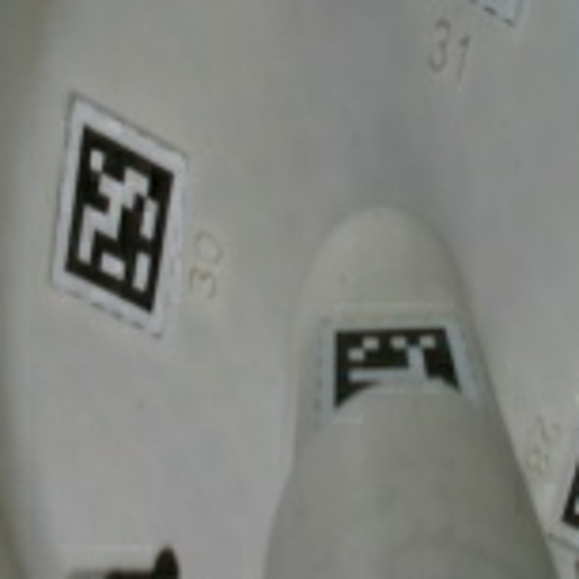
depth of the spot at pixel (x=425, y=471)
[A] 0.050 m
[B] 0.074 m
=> B
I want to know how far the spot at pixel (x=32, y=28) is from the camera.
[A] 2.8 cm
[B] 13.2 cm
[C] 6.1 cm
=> B
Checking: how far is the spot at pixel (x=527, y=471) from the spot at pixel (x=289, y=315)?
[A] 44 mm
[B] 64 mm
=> B
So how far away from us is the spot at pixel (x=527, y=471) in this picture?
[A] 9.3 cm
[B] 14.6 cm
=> B
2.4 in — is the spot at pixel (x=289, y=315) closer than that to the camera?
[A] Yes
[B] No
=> B
